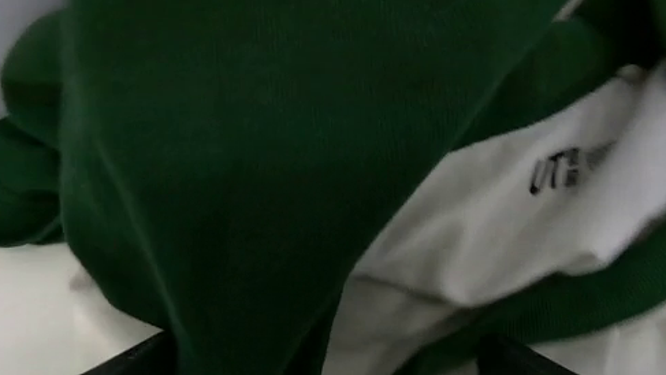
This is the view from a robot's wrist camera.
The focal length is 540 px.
The axial distance from the jaws to the green fabric located at (230,110) is 2 centimetres.
I need to move sideways to line up with the green fabric located at (230,110), and the move is 2 centimetres left.
